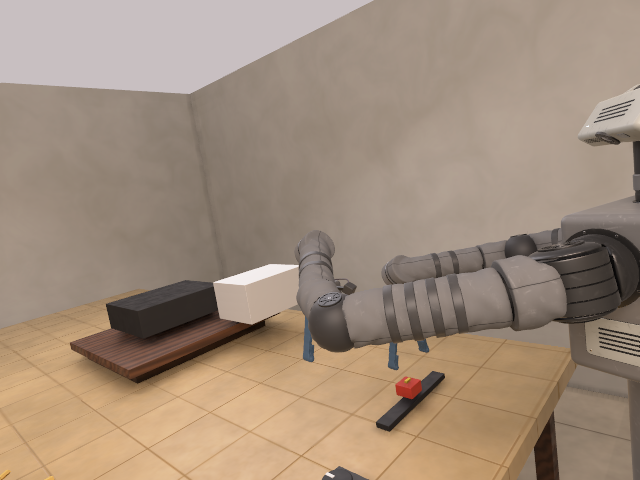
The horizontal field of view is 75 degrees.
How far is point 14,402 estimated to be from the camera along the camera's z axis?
1728 mm

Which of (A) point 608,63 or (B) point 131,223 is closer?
(A) point 608,63

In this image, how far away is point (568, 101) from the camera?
2.206 metres

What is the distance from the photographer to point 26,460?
1280mm

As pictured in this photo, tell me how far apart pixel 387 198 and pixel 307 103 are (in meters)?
1.072

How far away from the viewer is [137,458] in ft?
3.940

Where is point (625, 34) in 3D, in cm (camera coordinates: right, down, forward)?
(147.1, -99.0, 199.8)

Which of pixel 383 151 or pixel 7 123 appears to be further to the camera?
pixel 7 123

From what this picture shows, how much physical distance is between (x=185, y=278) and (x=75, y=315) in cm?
135.3

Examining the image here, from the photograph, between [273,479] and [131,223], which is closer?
[273,479]

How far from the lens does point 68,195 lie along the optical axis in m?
3.643

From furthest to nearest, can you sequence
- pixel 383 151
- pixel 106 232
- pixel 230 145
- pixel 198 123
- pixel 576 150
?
pixel 198 123, pixel 230 145, pixel 106 232, pixel 383 151, pixel 576 150

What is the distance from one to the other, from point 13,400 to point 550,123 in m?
2.930

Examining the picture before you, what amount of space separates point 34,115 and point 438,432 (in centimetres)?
391.5

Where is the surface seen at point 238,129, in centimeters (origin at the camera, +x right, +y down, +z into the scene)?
(-80.3, -108.9, 408.6)

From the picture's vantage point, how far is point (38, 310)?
3.463 m

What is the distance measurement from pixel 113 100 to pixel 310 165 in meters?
2.040

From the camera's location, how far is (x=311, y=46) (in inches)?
129.10

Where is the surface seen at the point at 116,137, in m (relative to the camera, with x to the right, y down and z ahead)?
(-1.938, -0.976, 3.950)

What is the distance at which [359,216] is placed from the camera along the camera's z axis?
10.815ft

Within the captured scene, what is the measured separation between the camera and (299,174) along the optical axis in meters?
3.648

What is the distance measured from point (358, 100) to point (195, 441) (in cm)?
255.6

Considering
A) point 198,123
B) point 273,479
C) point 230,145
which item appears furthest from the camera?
point 198,123
